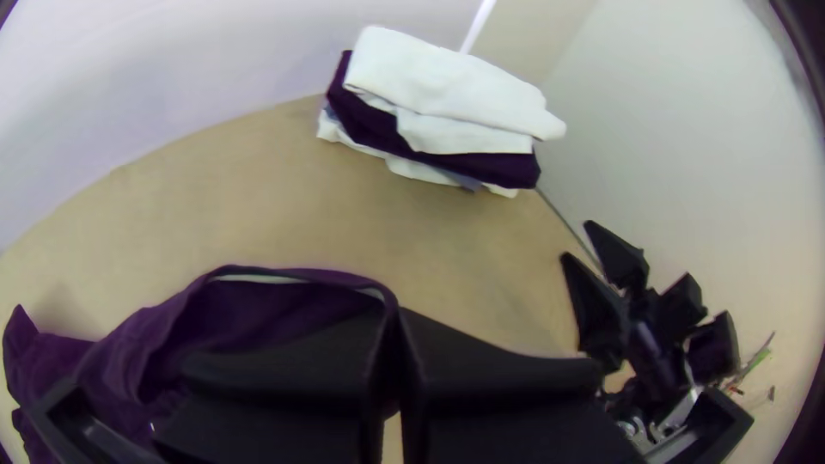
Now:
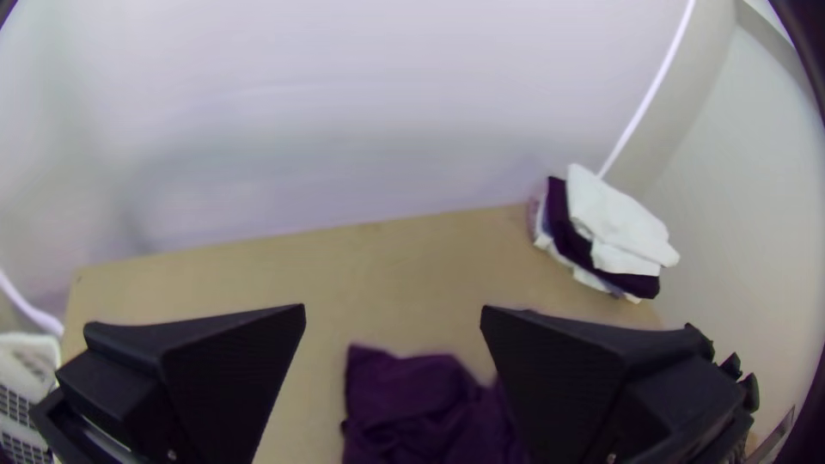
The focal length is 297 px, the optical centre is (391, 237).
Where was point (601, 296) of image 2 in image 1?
[445, 192]
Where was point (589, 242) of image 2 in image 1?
[393, 116]
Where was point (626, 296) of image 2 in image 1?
[488, 188]
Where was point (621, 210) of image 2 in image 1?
[447, 66]
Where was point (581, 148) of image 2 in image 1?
[416, 20]
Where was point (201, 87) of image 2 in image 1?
out of view
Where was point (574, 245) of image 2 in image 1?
[371, 125]
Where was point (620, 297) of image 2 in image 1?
[477, 191]
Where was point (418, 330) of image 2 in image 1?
[143, 286]
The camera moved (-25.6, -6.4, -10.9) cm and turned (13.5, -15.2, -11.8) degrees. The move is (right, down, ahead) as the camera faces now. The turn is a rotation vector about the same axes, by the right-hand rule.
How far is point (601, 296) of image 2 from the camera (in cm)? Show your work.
Same point in image 1: (445, 192)
Lens distortion: too large to triangulate
Depth ≈ 50.6 cm
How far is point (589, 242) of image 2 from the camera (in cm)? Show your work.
Same point in image 1: (393, 116)
Lens distortion: too large to triangulate
Depth ≈ 47.4 cm
